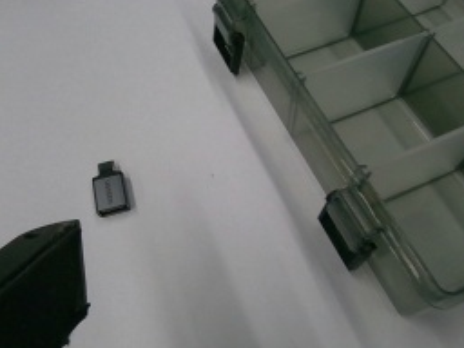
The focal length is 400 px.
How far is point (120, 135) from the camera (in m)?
0.200
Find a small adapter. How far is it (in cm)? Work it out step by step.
Position in the image: (111, 193)
Edge pixels: (94, 191), (126, 185)
Size in pixels = sqrt((126 - 94)^2 + (191 - 185)^2) = 33 px
Real size ≈ 1.4 cm
Distance = focal length * real size / size in pixels = 400 * 1.4 / 33 = 17.0 cm
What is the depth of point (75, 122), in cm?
20.4
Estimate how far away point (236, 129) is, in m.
0.200
